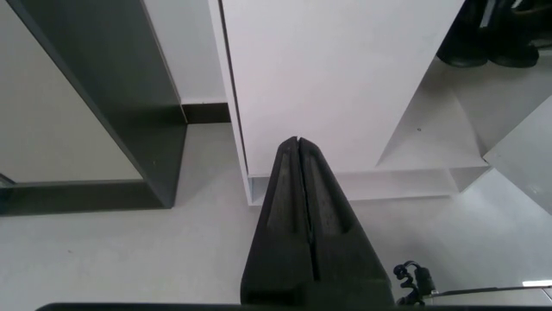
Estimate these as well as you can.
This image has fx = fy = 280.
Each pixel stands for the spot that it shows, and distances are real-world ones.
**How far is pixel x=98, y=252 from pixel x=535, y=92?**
33.0 in

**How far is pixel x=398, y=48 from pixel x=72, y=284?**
27.3 in

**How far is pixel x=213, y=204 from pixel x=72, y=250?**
11.8 in

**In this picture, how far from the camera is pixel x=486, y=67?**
20.7 in

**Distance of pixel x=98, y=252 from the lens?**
22.7 in

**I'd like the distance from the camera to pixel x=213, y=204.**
25.0 in

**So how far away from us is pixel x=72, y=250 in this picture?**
22.7 in

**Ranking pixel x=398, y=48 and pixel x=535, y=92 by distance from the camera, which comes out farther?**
pixel x=535, y=92

